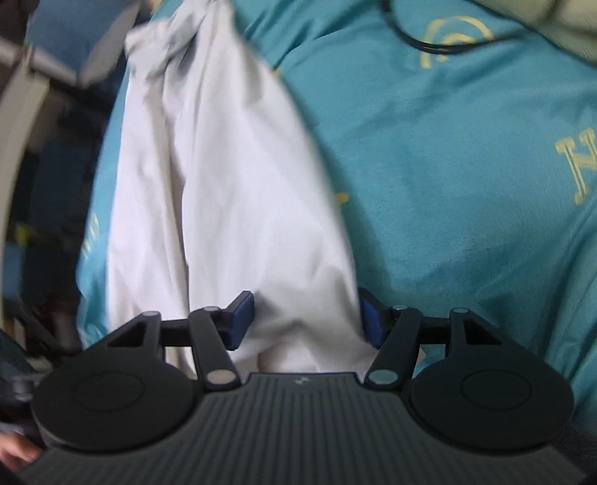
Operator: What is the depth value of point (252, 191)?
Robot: About 17.8 cm
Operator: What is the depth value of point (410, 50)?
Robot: About 17.8 cm
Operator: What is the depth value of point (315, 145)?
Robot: About 17.8 cm
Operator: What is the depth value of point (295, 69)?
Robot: About 21.7 cm
